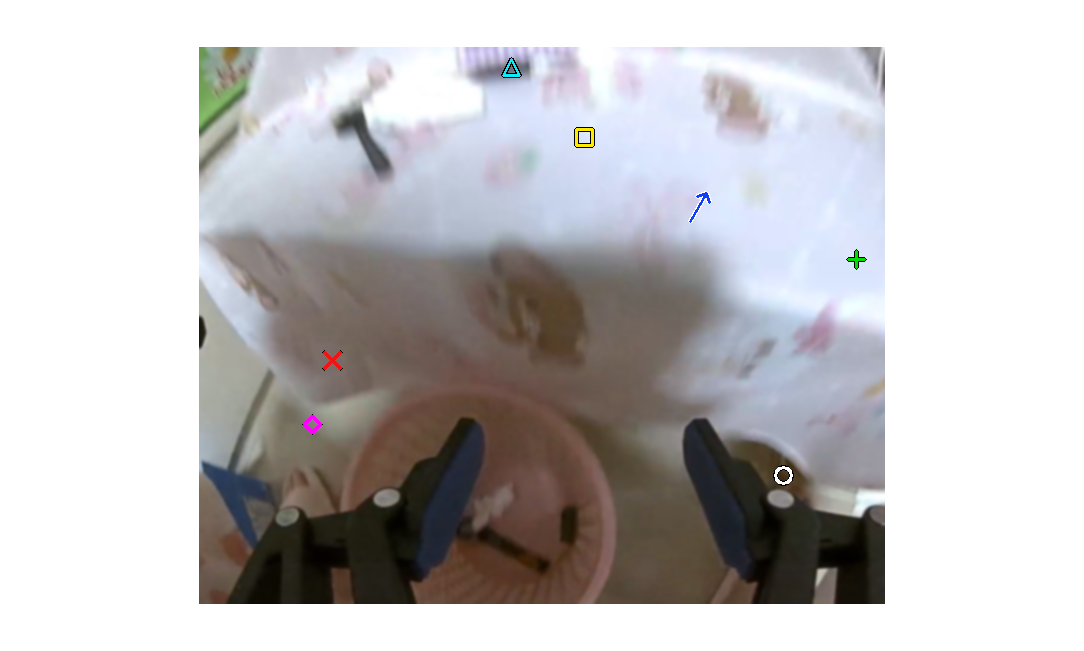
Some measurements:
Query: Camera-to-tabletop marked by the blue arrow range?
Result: approx. 12.3 centimetres
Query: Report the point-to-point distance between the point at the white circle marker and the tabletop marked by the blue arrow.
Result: approx. 46.4 centimetres
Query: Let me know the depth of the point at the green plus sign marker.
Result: approx. 10.0 centimetres
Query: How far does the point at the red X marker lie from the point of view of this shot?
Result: approx. 31.9 centimetres
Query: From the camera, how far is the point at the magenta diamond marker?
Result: approx. 55.7 centimetres
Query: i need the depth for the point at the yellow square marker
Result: approx. 14.9 centimetres
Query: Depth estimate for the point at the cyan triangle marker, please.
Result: approx. 19.0 centimetres
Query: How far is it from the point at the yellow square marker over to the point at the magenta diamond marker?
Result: approx. 65.0 centimetres
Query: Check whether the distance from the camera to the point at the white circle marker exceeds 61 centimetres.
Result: no
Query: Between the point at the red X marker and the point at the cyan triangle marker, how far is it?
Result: approx. 29.5 centimetres
